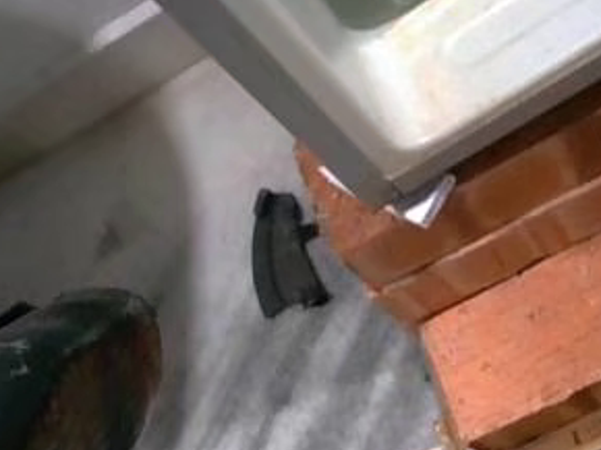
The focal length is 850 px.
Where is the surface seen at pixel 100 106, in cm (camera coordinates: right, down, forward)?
(-23.7, -13.9, 105.4)

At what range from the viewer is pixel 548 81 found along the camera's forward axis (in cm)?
44.7

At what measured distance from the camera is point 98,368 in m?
0.084

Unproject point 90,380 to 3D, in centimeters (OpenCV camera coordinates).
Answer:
(-2.0, 1.5, 8.1)

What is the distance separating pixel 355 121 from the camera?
17.18 inches

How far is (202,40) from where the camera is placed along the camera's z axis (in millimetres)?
361

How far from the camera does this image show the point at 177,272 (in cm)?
91.8

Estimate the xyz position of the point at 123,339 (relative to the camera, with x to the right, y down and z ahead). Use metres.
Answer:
(-0.019, 0.012, 0.091)

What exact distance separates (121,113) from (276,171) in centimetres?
25.6

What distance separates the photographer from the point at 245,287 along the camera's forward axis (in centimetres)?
86.7

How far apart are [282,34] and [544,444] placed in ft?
1.233

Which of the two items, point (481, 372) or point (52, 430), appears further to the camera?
point (481, 372)

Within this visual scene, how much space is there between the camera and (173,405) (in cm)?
85.7

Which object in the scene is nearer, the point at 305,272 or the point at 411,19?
the point at 411,19

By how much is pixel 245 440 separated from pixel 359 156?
1.402ft

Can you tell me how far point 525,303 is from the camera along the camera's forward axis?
0.612m

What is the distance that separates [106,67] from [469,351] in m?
0.584

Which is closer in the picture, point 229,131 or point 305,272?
point 305,272

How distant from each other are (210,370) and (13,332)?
784 mm

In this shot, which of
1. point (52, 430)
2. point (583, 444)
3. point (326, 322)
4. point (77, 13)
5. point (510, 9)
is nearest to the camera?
point (52, 430)

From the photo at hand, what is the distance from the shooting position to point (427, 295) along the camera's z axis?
61.3 cm

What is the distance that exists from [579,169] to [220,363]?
0.444 meters

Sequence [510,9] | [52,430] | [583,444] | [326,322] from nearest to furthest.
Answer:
[52,430], [510,9], [583,444], [326,322]
